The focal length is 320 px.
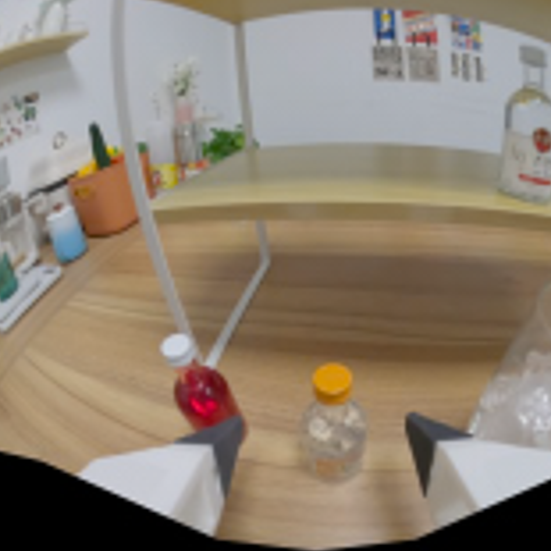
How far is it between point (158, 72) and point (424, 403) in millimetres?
1532

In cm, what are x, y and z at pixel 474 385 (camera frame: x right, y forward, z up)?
(16.4, 21.0, -9.5)

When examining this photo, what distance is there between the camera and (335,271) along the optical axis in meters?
0.392

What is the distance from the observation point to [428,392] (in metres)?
0.217

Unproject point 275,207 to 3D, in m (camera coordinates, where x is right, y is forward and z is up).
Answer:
(-0.001, 0.163, 0.036)

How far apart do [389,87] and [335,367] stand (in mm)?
1926

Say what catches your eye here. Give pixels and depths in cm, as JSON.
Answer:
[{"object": "orange cap", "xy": [332, 382], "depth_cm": 13.2}, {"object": "wooden counter", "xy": [382, 300], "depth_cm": 32.9}]

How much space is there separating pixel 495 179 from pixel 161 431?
32.3 centimetres

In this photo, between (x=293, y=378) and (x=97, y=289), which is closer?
(x=293, y=378)

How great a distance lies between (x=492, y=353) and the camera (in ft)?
0.762

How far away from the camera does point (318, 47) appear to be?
4.946 feet

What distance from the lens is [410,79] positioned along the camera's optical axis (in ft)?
4.777

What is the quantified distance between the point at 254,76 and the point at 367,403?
2.050 metres

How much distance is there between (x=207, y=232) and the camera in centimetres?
56.0

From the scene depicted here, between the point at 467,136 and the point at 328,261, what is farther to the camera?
the point at 467,136

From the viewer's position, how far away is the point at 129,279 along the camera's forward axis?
45.1 cm

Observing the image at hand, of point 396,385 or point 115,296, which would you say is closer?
point 396,385

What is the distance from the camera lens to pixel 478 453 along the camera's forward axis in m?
0.069
